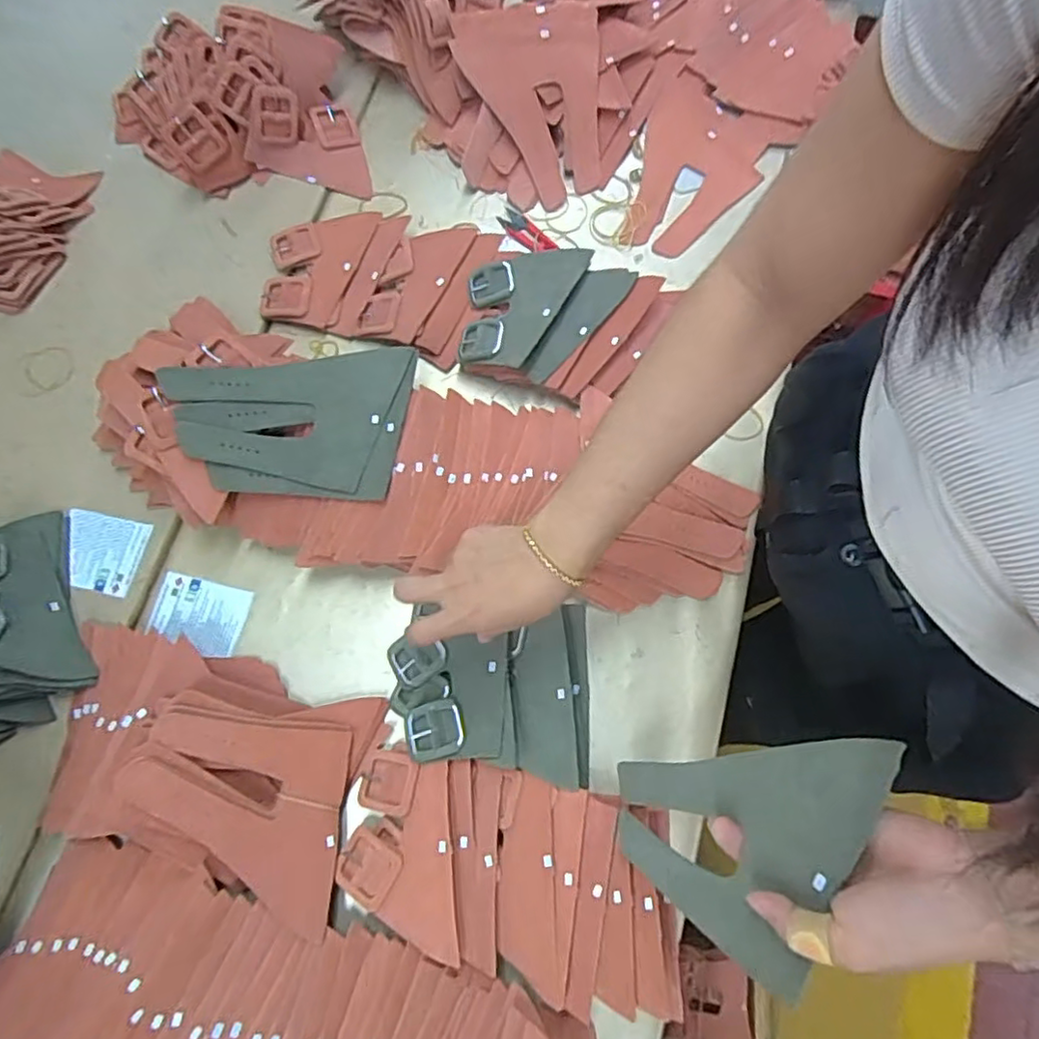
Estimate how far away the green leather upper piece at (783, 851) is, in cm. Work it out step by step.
Opposite edges: (617, 771), (899, 771)
Actual size ≈ 17.2 cm
Size in pixels = 899 - 617 = 282 px
Focal length ≈ 640 px
Distance from the camera = focal length × actual size / size in pixels = 640 × 17.2 / 282 = 39.0 cm
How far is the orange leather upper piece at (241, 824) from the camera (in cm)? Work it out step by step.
Opposite edges: (114, 786), (339, 824)
Actual size ≈ 17.7 cm
Size in pixels = √((339 - 114)² + (824 - 786)²) = 228 px
Distance from the camera = focal length × actual size / size in pixels = 640 × 17.7 / 228 = 49.7 cm
